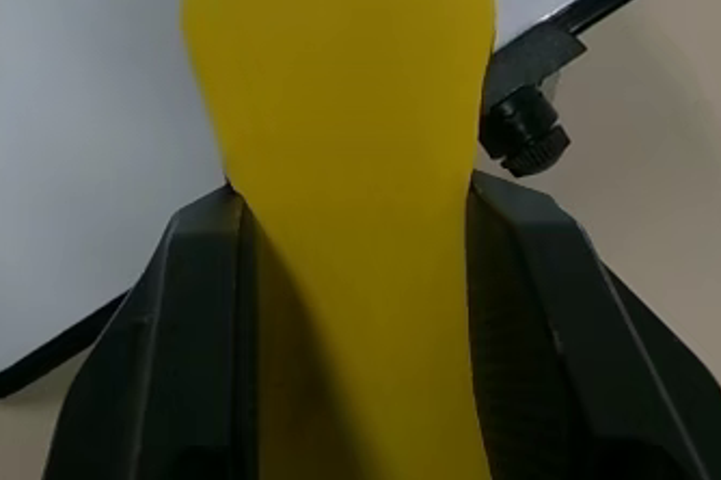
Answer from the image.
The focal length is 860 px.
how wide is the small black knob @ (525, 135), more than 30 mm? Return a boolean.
False

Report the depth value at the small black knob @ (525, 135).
148 mm.

